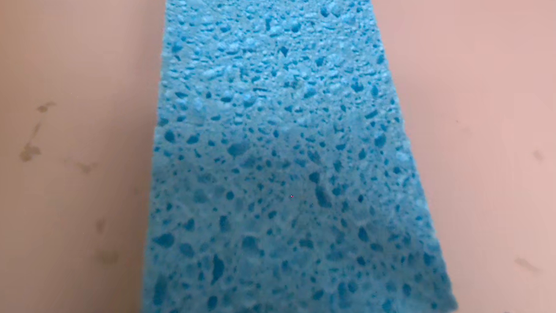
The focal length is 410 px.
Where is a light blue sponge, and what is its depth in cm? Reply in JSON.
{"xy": [292, 241], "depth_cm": 10.1}
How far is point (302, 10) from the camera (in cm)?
14.7
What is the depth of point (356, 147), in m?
0.12
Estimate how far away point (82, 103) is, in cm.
13.3
